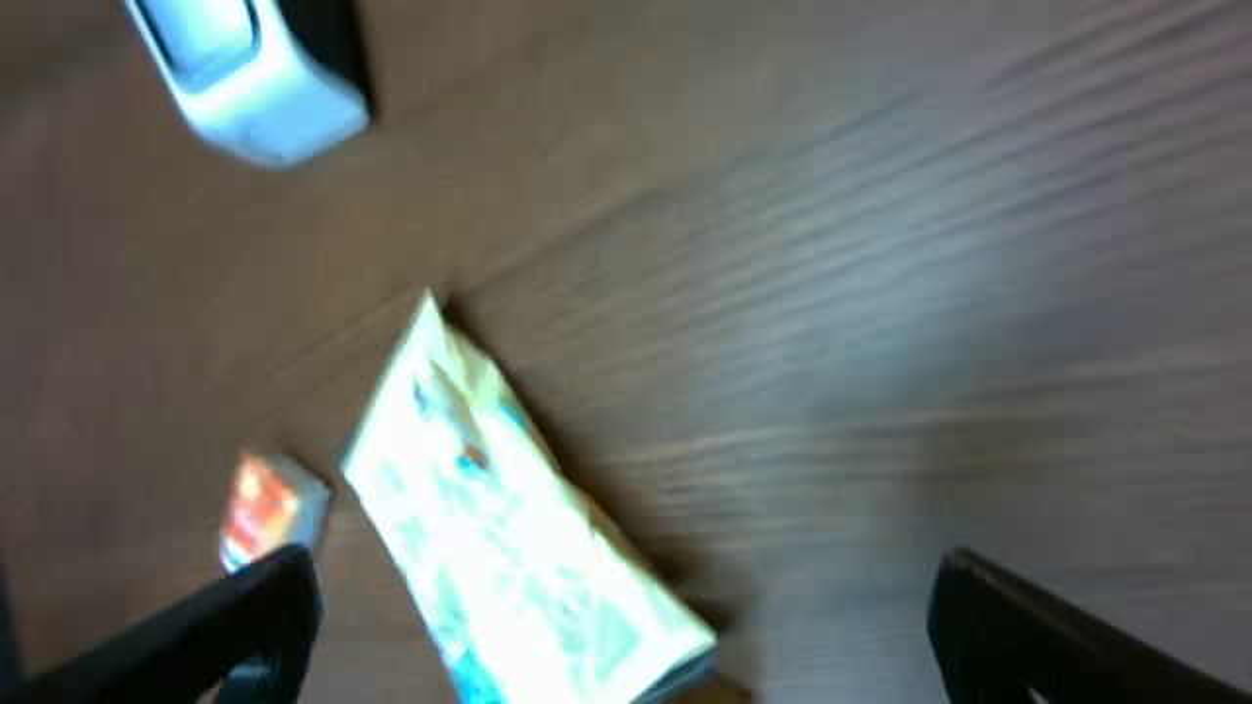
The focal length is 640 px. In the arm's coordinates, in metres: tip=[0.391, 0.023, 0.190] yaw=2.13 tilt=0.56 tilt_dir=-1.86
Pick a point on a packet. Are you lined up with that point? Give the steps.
Packet: at (519, 528)
Spot straight below the gripper: (799, 423)
Error right in the picture ≈ -0.123 m
Error up in the picture ≈ -0.054 m
Picture right, in the arm's axes = (cos(yaw), sin(yaw)) = (cos(2.13), sin(2.13)) = (-0.531, 0.848)
Picture up, in the arm's axes = (-sin(yaw), cos(yaw)) = (-0.848, -0.531)
Move = error right · picture right + error up · picture up = -0.123 · (-0.531, 0.848) + (-0.054) · (-0.848, -0.531) = (0.111, -0.076) m
New position = tip + move = (0.391, 0.023) + (0.111, -0.076) = (0.502, -0.053) m
Length of the move = √(0.111² + (-0.076)²) = 0.135 m
Lined up (within 0.02 m)? 0.135 ≥ 0.02, so no
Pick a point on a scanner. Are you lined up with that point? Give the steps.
Scanner: at (255, 71)
Spot straight below the gripper: (799, 423)
Error right in the picture ≈ -0.267 m
Error up in the picture ≈ 0.175 m
Picture right, in the arm's axes = (cos(yaw), sin(yaw)) = (cos(2.13), sin(2.13)) = (-0.531, 0.848)
Picture up, in the arm's axes = (-sin(yaw), cos(yaw)) = (-0.848, -0.531)
Move = error right · picture right + error up · picture up = -0.267 · (-0.531, 0.848) + 0.175 · (-0.848, -0.531) = (-0.007, -0.319) m
New position = tip + move = (0.391, 0.023) + (-0.007, -0.319) = (0.384, -0.296) m
Length of the move = √((-0.007)² + (-0.319)²) = 0.319 m
Lined up (within 0.02 m)? 0.319 ≥ 0.02, so no
